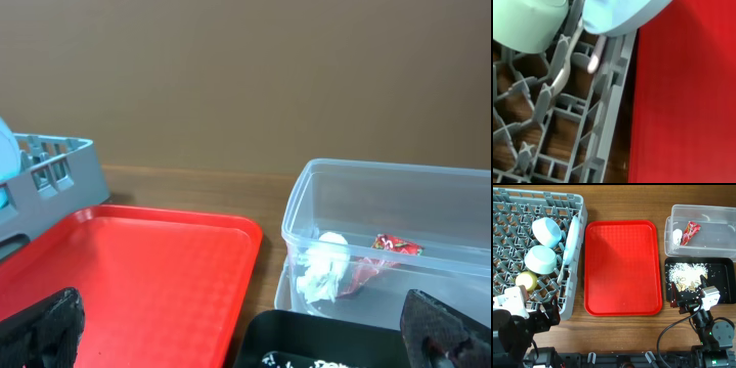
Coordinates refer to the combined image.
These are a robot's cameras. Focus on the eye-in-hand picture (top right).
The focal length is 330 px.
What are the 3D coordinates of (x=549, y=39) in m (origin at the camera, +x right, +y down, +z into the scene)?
(-0.065, -0.052, 0.330)

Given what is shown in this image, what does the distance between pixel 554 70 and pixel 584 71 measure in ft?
0.184

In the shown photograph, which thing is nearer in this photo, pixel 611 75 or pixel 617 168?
pixel 611 75

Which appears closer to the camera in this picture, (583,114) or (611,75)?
(611,75)

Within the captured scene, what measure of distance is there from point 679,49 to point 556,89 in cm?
19.4

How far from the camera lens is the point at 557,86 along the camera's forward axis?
1.103 feet

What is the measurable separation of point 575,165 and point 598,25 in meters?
0.149

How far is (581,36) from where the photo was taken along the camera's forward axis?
16.07 inches

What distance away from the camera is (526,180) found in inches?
12.41

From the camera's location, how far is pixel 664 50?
17.48 inches

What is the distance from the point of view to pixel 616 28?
289 millimetres

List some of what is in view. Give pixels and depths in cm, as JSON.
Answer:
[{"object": "white utensil", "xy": [561, 69], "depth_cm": 33.8}]

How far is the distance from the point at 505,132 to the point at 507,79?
0.239ft

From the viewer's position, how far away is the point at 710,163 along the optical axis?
40.2 cm

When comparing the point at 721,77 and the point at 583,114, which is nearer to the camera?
the point at 583,114

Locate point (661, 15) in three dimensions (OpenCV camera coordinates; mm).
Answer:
(66, -106, 466)

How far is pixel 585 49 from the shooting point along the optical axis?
39.3 cm

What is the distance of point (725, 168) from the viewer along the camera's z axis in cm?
40.6
